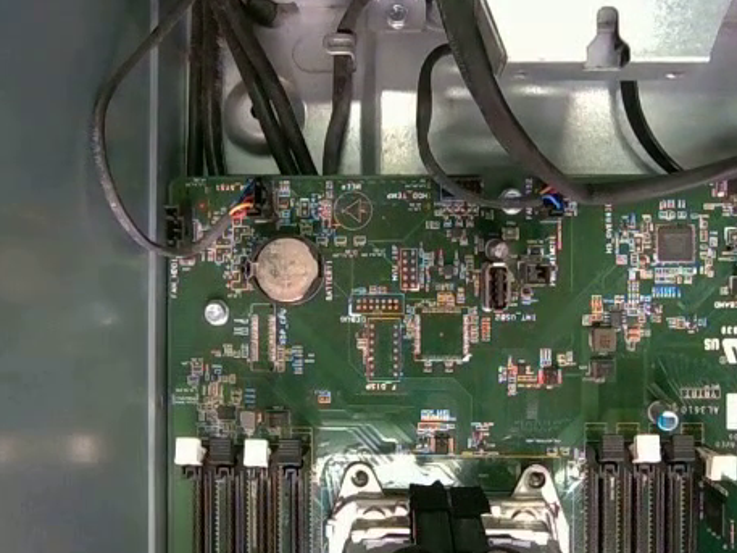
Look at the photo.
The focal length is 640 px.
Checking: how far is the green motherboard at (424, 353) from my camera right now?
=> 20.4 cm
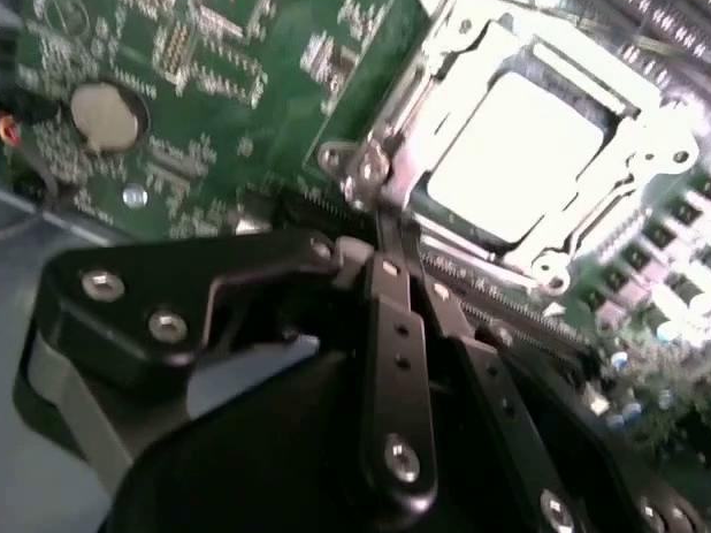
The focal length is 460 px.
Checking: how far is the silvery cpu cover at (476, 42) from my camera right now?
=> 12.1 cm
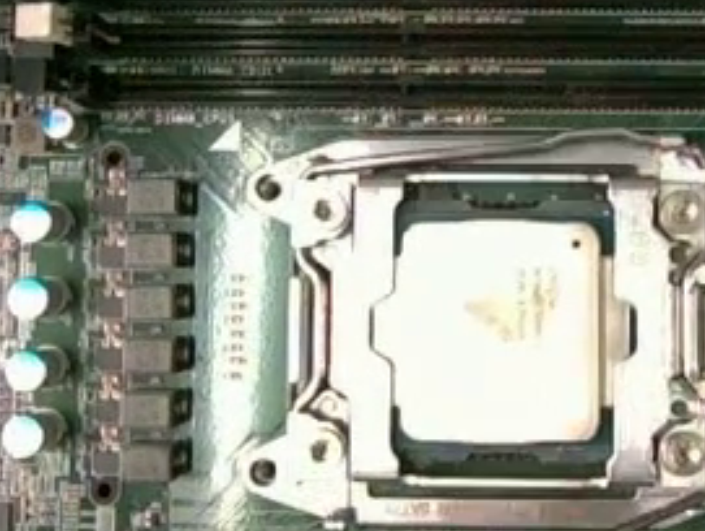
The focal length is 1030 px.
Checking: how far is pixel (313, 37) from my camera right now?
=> 20.8 cm
